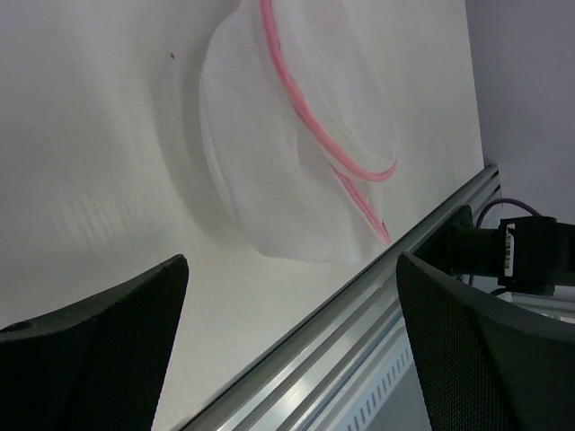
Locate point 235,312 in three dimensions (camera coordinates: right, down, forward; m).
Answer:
(-0.038, 0.064, 0.238)

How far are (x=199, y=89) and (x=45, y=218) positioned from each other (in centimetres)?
11.1

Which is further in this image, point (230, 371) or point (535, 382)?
point (230, 371)

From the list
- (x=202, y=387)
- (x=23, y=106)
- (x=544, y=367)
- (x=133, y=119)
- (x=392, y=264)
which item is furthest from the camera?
(x=392, y=264)

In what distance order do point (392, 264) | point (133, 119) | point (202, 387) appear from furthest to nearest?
point (392, 264)
point (202, 387)
point (133, 119)

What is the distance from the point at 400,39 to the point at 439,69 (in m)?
0.116

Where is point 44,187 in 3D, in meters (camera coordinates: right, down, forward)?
(-0.114, -0.014, 0.161)

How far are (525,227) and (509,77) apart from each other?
1.169ft

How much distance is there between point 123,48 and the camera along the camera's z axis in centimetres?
18.6

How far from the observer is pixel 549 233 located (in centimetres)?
37.7

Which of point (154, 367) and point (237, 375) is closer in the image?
point (154, 367)

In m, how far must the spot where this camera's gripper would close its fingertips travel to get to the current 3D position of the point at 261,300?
0.115

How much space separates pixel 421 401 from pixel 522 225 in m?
0.247

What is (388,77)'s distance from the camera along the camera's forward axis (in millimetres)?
386

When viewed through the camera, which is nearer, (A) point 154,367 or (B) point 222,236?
(A) point 154,367

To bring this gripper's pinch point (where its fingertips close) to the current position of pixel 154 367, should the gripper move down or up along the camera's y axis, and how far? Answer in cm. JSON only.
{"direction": "down", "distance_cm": 3.0}

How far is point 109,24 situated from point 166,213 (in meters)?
0.103

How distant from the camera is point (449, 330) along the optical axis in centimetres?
9.7

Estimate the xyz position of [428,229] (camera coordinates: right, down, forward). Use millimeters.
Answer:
(174, 16, 452)

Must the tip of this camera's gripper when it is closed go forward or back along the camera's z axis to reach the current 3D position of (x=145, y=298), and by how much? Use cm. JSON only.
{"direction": "back", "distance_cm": 4.2}

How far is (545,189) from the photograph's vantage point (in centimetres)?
64.7

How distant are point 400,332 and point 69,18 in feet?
1.303

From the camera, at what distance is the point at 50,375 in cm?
6.7

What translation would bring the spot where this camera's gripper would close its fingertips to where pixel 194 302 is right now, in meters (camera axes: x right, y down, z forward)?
(-0.058, 0.033, 0.066)

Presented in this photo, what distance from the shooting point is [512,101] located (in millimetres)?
620

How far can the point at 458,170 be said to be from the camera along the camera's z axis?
538 mm

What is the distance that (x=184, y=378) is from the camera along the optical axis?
211 mm
